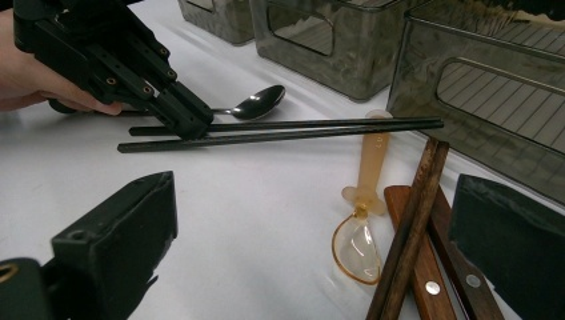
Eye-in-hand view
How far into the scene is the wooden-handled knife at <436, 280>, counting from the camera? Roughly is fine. 13cm.
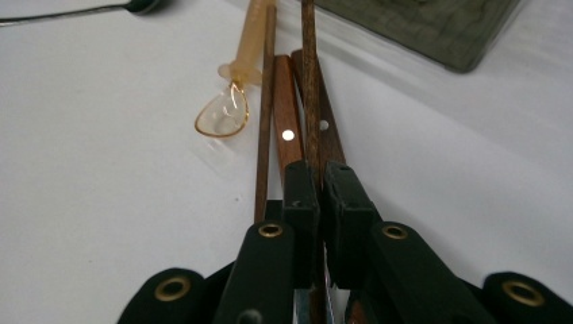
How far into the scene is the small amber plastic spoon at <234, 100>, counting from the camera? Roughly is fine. 17cm.
